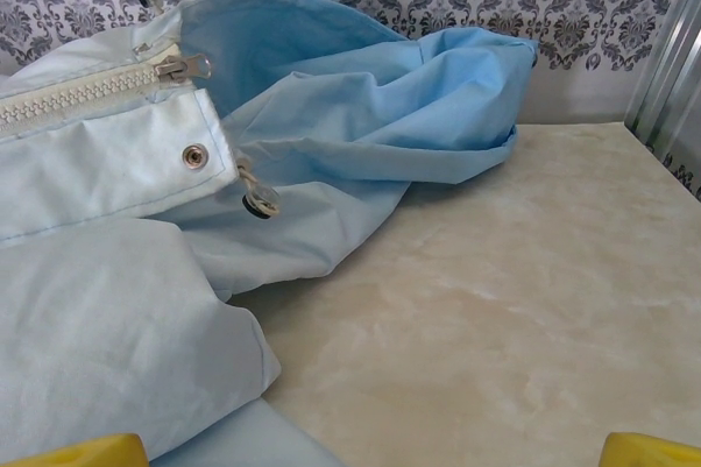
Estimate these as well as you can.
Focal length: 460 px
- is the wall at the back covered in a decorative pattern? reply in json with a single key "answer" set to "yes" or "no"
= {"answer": "yes"}
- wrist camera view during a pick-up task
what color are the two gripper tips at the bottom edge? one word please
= yellow
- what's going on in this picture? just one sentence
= a crumpled light blue jacket with a chunky off-white zipper is lying on a beige marble-look surface.
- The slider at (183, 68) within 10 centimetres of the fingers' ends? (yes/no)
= no
